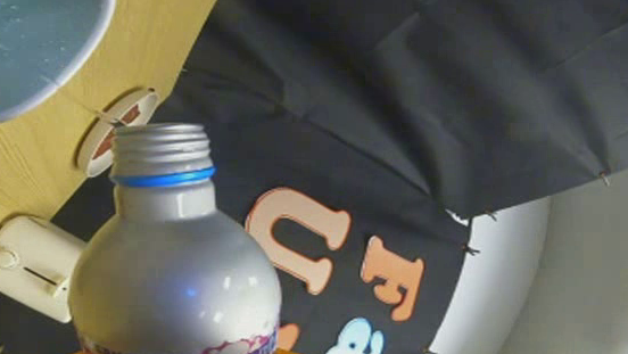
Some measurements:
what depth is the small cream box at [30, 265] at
around 0.363 m
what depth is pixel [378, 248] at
around 1.082 m
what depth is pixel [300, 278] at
around 0.941 m
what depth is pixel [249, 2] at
around 0.738 m
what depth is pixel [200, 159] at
around 0.097 m
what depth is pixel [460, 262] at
around 1.265 m
